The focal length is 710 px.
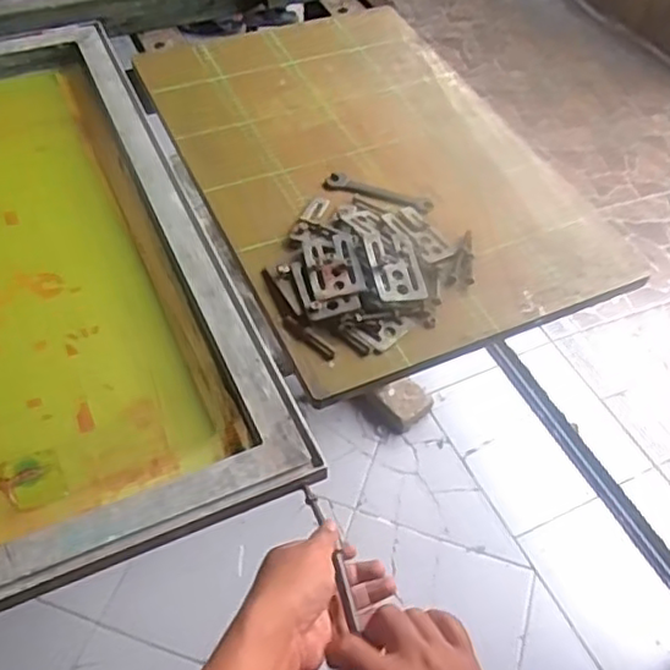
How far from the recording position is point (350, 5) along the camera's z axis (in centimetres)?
107.3

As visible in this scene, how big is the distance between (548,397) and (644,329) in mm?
426

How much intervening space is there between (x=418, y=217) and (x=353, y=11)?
46.0 cm

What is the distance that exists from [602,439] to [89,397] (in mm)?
1383

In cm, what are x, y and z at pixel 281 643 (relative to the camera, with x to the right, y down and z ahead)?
(-3.2, 18.5, 42.4)

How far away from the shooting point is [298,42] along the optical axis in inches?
38.64

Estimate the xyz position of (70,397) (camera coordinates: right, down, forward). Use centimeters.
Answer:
(-23.0, 5.5, 61.6)

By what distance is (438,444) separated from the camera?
1.660 metres

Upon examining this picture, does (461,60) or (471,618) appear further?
(461,60)

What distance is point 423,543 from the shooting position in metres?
1.470

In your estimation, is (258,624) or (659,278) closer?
(258,624)

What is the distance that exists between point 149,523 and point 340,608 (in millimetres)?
154

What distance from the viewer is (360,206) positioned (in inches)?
30.98

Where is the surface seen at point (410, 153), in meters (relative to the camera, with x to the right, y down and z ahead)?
(0.089, -0.216, 0.842)

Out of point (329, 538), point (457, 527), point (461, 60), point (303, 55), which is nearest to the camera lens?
point (329, 538)

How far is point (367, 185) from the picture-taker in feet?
2.654

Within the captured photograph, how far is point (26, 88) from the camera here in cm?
86.7

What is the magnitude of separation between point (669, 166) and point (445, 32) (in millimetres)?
968

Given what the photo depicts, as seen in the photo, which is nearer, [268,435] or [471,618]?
[268,435]

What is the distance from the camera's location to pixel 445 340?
682 mm

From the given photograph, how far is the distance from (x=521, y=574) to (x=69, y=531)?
110.0cm

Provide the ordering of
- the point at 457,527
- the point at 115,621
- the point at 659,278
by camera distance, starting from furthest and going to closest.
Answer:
the point at 659,278
the point at 457,527
the point at 115,621

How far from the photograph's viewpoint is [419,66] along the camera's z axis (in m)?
0.952
